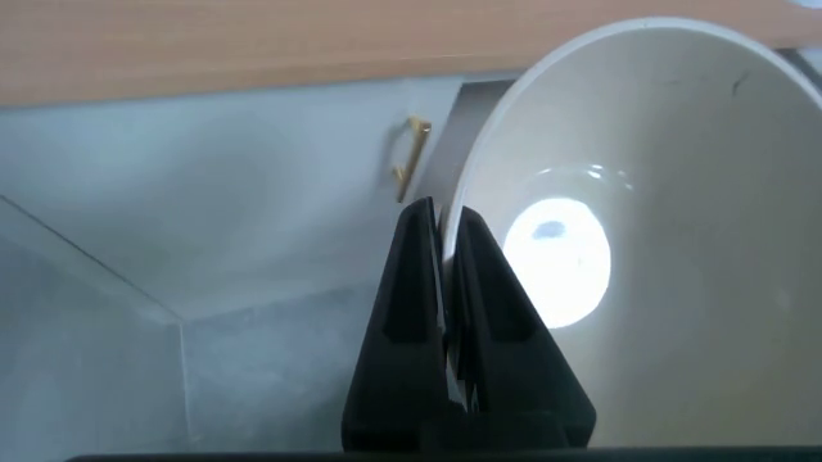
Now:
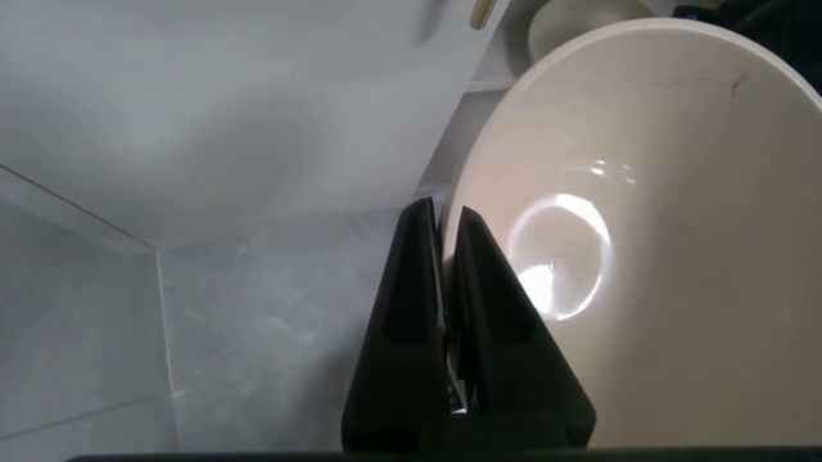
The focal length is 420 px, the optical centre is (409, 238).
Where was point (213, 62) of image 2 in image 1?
[263, 229]
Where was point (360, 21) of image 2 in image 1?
[343, 206]
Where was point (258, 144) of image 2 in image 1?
[278, 257]
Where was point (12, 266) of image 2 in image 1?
[103, 341]
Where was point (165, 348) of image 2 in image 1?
[184, 402]
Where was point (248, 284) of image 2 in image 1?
[253, 346]
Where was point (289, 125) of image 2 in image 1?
[299, 247]
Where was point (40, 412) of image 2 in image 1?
[114, 447]
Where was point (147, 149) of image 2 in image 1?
[209, 266]
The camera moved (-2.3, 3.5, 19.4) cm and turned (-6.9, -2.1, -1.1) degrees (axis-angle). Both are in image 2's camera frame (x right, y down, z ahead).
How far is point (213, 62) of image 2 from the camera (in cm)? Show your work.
Match in image 1: (263, 229)
Lens distortion: small
Corrected for the turn = (263, 229) rotated by (6.9, 2.1, 1.1) degrees = (279, 176)
Shift in y = 176 − 62 = 114 px
Pixels from centre = 176 − 238 = -62 px
Depth = (focal length × move down − pixels from centre × move ahead) / shift = (420 × 3.5 − (-62) × 19.4) / 114 = (1470 − (-1202.8)) / 114 = 2672.8 / 114 = 23.4 cm
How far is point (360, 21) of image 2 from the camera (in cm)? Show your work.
Match in image 1: (343, 206)
Lens distortion: small
Corrected for the turn = (343, 206) rotated by (6.9, 2.1, 1.1) degrees = (359, 154)
Shift in y = 154 − 21 = 133 px
Pixels from centre = 154 − 238 = -84 px
Depth = (focal length × move down − pixels from centre × move ahead) / shift = (420 × 3.5 − (-84) × 19.4) / 133 = (1470 − (-1629.6)) / 133 = 3099.6 / 133 = 23.3 cm
